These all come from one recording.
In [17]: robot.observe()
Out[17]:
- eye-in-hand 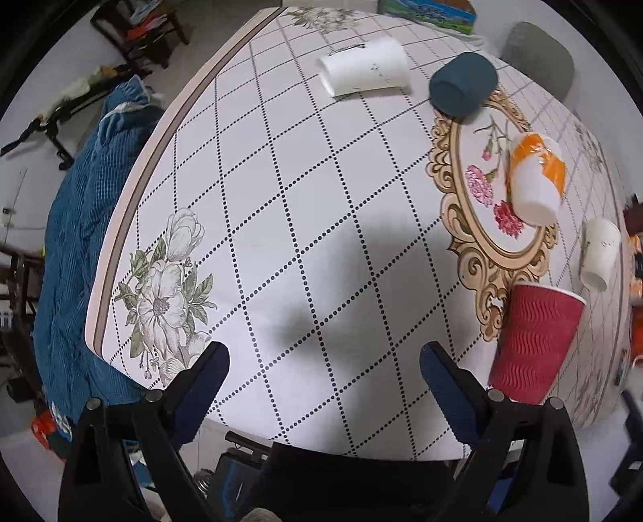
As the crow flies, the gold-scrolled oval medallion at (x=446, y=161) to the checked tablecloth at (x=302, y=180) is 15.9 cm.
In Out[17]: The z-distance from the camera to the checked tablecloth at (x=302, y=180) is 22.3 cm.
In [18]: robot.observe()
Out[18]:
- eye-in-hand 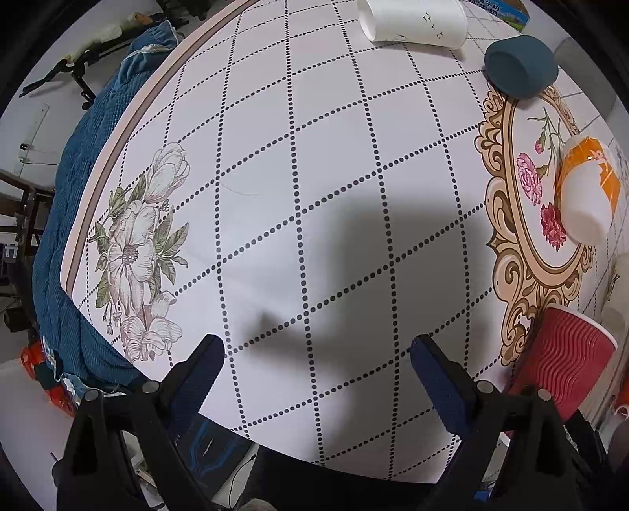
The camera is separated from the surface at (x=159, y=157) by 16.2 cm.
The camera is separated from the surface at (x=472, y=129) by 14.8 cm.
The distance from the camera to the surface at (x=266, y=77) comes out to 15.7 cm.
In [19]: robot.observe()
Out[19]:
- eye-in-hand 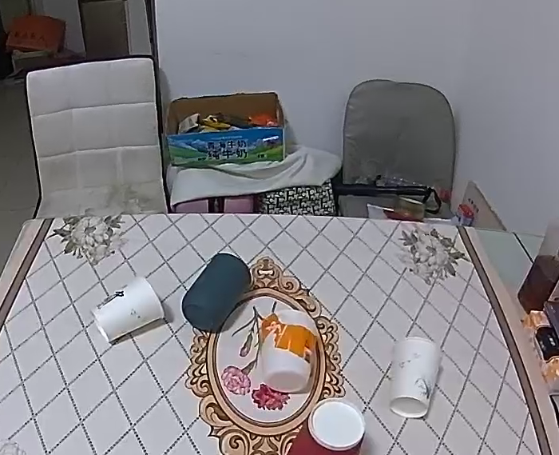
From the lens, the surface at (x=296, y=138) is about 168.1 cm away.
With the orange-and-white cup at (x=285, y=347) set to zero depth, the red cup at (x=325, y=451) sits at -14.8 cm.
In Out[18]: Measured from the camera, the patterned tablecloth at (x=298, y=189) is 15.5 cm away.
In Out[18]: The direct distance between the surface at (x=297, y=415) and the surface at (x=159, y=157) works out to 24.0 cm.
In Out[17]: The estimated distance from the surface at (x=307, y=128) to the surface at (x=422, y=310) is 21.7 cm.
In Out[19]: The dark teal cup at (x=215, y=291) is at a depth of 69.2 cm.
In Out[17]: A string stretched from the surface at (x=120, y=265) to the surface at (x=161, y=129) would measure 18.5 cm.
